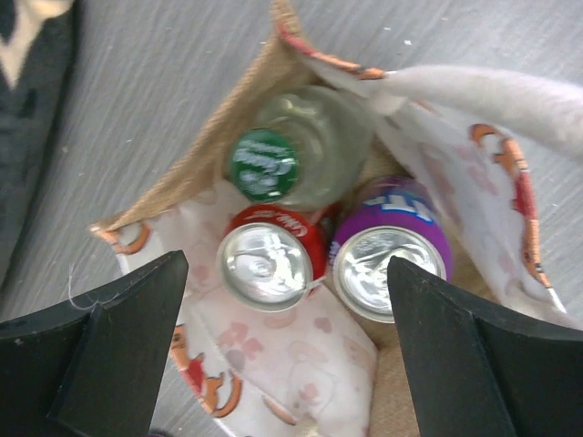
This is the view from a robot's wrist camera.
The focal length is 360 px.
The green cap is roughly 2.5 centimetres across.
The bag near (311, 366) is at a depth of 24.0 centimetres.
From where the picture was taken, the purple Fanta can is about 18.0 centimetres away.
